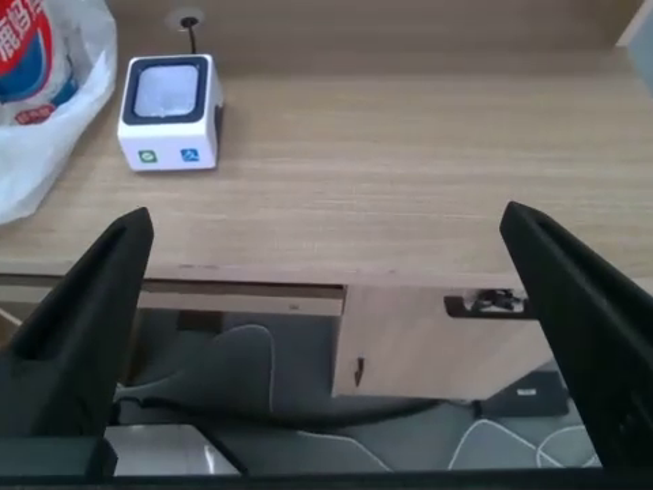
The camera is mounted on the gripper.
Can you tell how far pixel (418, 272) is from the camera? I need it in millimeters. 433 millimeters
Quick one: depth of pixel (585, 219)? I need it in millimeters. 468 millimeters
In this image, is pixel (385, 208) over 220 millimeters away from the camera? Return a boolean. true
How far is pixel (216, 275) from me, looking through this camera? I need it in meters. 0.430 meters
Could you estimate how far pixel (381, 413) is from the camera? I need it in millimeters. 1047 millimeters
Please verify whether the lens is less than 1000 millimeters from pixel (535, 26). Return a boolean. true
